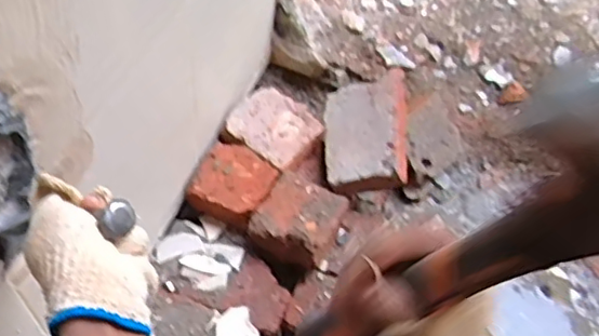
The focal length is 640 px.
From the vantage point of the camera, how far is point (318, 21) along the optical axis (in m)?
1.067

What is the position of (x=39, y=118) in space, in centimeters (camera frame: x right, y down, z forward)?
(-20.6, -3.9, 49.8)

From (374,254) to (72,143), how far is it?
332 mm

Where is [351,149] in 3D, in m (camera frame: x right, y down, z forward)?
(0.073, -0.025, 0.915)

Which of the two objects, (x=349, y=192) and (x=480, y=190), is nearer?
(x=349, y=192)

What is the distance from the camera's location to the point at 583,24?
1215mm

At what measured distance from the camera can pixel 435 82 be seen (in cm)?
112.2

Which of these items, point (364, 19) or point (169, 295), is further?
point (364, 19)

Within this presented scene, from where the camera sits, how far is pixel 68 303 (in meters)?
0.370

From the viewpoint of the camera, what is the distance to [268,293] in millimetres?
859

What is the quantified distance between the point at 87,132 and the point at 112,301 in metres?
0.238

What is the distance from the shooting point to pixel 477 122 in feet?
3.543

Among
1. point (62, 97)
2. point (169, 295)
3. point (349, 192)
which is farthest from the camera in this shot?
point (349, 192)

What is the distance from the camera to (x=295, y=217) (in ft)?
2.820

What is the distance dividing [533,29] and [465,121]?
0.248 m

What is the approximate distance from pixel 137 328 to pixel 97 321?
0.026 metres

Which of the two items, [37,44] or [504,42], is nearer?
[37,44]

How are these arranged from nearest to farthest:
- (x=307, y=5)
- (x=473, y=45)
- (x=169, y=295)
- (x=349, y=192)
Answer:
1. (x=169, y=295)
2. (x=349, y=192)
3. (x=307, y=5)
4. (x=473, y=45)

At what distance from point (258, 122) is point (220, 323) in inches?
11.61

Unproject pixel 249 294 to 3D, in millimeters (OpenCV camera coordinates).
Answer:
(-68, 170, 853)

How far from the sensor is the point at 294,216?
2.826 feet

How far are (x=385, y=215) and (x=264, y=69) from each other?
0.307 m

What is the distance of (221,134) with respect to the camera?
36.86 inches
